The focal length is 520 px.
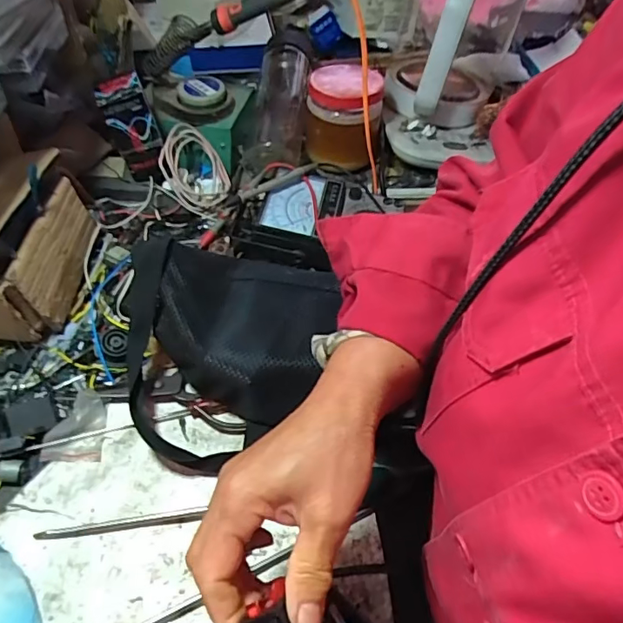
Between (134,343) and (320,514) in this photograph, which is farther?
(134,343)

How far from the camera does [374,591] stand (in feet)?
1.311

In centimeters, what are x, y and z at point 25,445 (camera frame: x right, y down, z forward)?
(-24.2, 11.4, 42.7)

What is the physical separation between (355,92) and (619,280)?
0.490 m

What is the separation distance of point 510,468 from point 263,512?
12.0 centimetres

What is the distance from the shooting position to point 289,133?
69.4 centimetres

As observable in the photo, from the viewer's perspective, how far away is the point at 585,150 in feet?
0.662

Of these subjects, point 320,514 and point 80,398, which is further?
point 80,398

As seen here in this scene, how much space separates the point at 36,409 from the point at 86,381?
0.051 meters

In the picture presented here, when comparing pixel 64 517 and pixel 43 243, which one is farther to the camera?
pixel 43 243

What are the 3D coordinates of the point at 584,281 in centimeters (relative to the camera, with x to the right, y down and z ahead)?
(11.1, -1.2, 21.9)

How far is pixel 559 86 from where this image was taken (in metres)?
0.287

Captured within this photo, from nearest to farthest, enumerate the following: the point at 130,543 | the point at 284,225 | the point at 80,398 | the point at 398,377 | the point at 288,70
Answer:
the point at 398,377, the point at 130,543, the point at 80,398, the point at 284,225, the point at 288,70

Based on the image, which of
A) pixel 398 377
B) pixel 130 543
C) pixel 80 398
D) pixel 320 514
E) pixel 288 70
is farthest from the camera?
pixel 288 70

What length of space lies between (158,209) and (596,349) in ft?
1.640

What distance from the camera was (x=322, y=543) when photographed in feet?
0.846

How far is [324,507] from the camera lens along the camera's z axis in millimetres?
260

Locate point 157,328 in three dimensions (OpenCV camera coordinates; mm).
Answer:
(-136, 15, 456)

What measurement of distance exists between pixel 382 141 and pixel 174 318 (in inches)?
15.62

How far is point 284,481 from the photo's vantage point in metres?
0.264

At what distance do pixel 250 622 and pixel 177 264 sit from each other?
29.3cm

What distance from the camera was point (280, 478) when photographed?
264 mm

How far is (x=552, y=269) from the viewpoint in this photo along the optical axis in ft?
0.754
